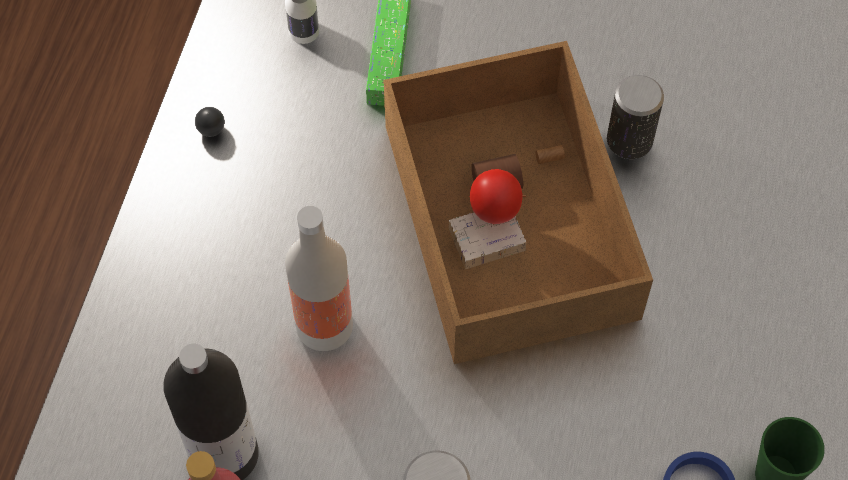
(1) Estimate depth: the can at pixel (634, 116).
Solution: 2.13 meters.
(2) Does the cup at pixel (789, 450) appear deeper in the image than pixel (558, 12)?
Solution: No.
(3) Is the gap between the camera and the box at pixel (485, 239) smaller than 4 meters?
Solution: Yes.
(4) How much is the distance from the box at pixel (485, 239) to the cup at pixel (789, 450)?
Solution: 0.48 meters.
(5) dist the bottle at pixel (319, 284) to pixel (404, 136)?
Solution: 0.28 meters.
